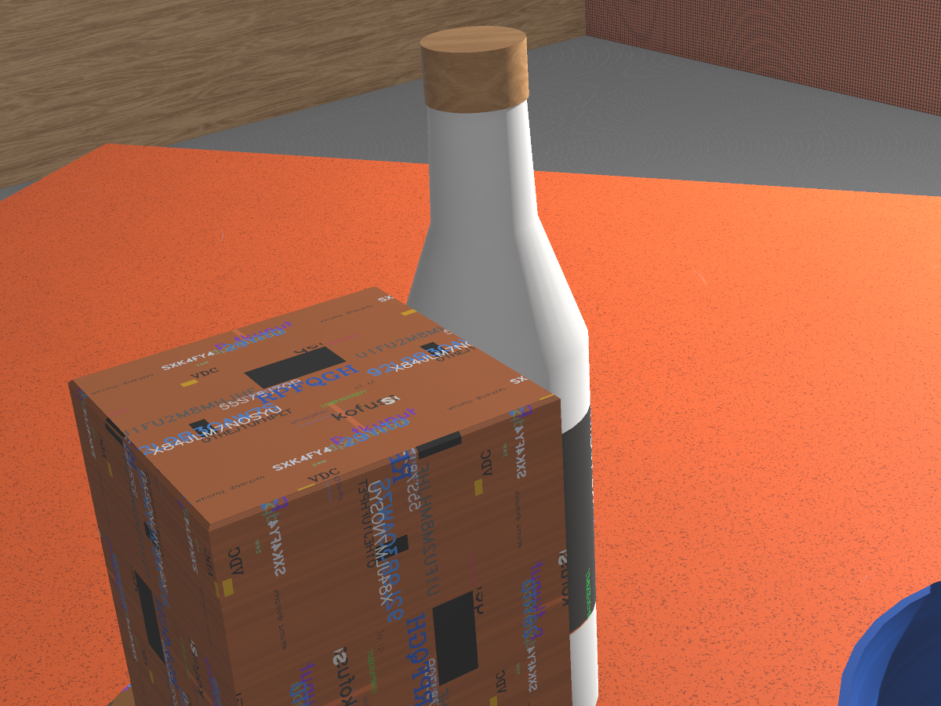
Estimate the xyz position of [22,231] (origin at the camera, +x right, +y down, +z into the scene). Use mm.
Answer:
(-299, -81, 955)

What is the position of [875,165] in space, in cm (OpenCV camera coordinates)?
(91.2, -42.1, 322.1)

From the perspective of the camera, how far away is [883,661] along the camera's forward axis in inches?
17.35

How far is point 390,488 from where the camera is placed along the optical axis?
25.6cm

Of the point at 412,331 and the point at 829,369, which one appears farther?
the point at 829,369

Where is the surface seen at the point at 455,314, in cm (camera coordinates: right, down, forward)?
(-0.4, -1.1, 41.6)

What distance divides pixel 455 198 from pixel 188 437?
0.533 ft

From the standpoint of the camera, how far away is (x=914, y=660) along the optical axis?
17.74 inches

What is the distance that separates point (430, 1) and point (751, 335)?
3.465 m

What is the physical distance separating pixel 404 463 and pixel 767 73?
3.831m

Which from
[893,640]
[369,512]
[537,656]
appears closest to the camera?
[369,512]

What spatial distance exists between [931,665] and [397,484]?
26.5 cm

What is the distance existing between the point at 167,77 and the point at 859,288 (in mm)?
3082

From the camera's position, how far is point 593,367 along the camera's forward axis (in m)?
0.724

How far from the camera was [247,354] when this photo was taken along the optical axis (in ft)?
0.973

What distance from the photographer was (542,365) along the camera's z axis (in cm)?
41.9

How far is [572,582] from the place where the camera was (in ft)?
1.502

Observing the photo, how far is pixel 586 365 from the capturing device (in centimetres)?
43.9

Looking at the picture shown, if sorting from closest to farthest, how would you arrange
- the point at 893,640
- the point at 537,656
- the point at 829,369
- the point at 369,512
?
the point at 369,512
the point at 537,656
the point at 893,640
the point at 829,369

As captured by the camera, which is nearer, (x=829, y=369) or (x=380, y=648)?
(x=380, y=648)

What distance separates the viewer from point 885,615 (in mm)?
446

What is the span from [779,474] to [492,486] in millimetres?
376
